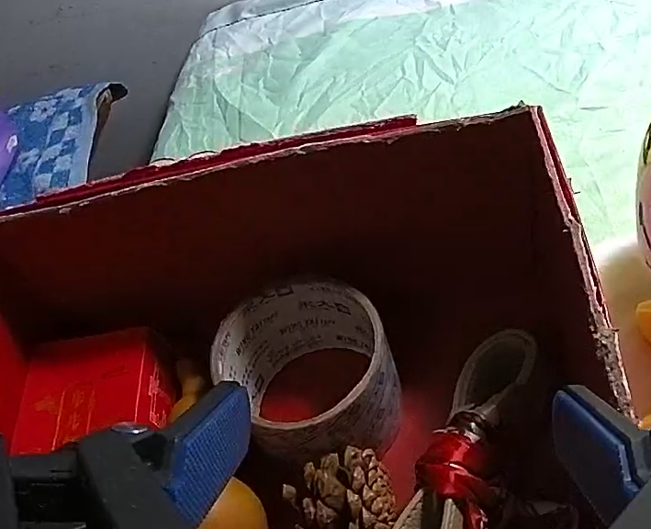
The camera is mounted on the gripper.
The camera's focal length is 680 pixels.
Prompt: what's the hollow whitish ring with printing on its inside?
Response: An empty tape roll core

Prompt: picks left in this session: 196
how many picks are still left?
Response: 196 picks

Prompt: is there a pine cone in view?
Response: Yes, there's one

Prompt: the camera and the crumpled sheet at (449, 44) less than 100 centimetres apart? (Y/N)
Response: Y

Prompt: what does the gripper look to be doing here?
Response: It seems to be reaching into an open box of small items, probably to pick one up or put one down.

